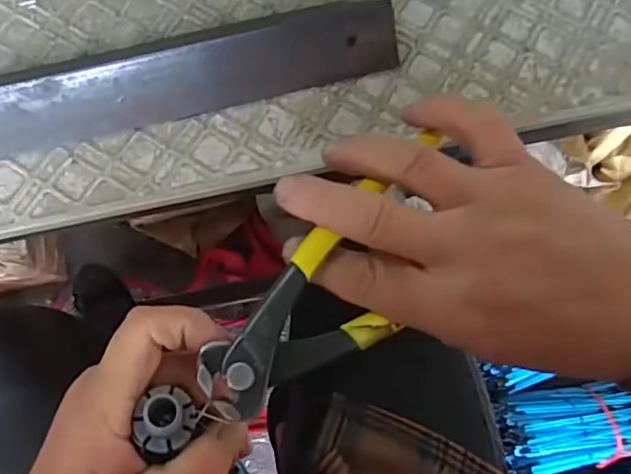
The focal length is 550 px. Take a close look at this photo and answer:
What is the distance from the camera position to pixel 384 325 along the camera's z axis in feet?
0.766

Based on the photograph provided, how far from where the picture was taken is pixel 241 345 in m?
0.221

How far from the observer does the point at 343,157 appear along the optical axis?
0.235m

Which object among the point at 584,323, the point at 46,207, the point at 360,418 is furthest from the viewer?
the point at 360,418

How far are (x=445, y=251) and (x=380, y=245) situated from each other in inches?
0.91

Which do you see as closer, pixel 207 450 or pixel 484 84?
pixel 207 450

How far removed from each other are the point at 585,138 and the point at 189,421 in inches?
28.84

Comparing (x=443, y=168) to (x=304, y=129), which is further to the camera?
(x=304, y=129)

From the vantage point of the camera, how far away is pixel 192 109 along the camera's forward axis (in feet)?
0.923

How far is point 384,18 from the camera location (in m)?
0.282

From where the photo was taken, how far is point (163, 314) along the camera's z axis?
224 mm

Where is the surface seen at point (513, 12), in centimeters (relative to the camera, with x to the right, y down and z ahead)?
(10.9, -12.6, 31.2)

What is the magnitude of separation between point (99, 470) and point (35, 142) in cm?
16.4

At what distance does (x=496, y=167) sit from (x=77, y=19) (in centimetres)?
23.6

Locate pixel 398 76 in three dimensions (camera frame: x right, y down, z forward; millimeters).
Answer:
(44, -88, 299)

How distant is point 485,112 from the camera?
0.723ft

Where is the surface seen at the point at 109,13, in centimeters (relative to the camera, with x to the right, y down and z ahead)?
(-11.7, -12.6, 29.5)

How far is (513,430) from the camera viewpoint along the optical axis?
921 mm

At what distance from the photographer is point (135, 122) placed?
0.278 metres

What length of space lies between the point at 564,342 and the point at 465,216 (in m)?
0.056

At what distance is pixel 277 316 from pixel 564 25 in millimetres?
230

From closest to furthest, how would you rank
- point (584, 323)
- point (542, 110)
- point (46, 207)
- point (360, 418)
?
point (584, 323) → point (46, 207) → point (542, 110) → point (360, 418)
